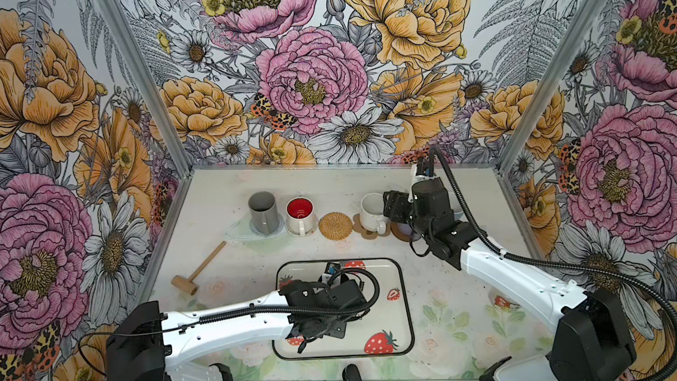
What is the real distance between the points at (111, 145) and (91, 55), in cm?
21.4
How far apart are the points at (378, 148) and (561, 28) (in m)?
0.625
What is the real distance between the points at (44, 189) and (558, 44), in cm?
130.9
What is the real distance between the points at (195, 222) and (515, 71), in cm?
110.2
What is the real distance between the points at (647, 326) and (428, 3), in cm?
89.9
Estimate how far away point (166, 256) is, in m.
1.006
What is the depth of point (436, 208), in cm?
63.1
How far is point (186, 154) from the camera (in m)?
1.243
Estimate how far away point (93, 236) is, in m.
0.794
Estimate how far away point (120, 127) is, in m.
0.904
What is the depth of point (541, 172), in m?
1.078
